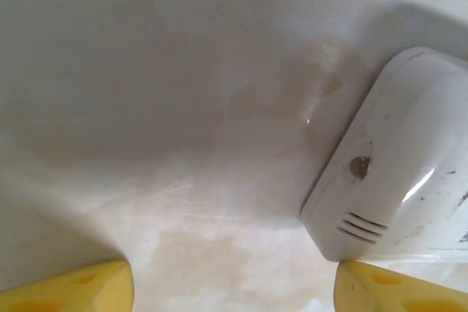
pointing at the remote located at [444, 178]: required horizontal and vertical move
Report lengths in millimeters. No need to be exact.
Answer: 44 mm right / 32 mm up
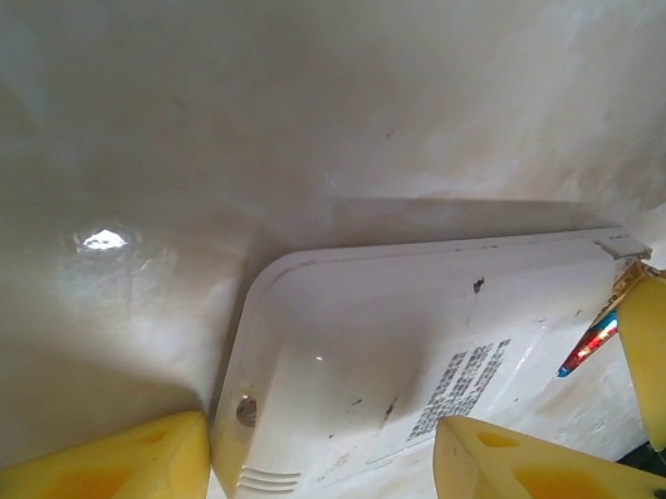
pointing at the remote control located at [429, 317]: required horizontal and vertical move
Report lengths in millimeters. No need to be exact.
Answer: 17 mm right / 27 mm up
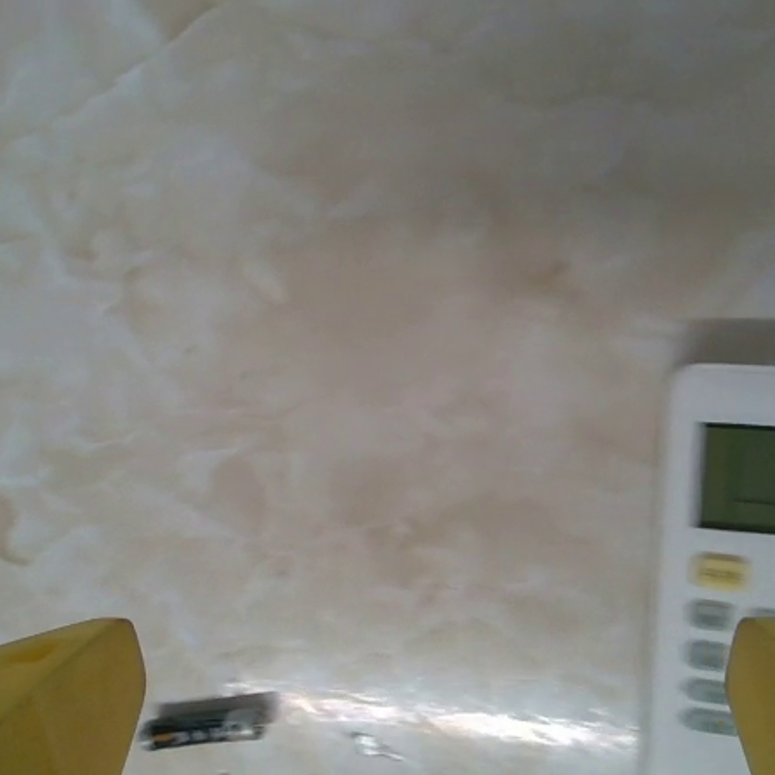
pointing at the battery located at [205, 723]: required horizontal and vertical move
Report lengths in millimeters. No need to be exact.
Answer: 73 mm left / 118 mm down
